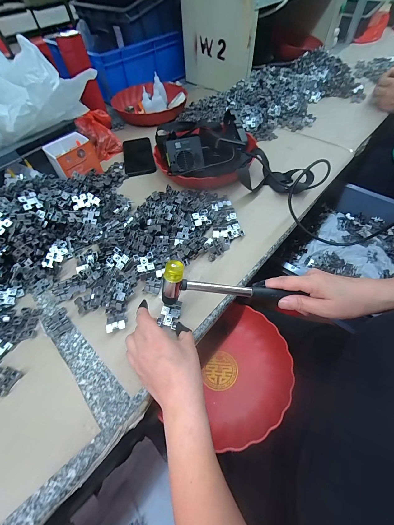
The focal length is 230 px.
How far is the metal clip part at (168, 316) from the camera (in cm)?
35.0
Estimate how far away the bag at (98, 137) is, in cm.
62.5
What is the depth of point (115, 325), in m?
0.34
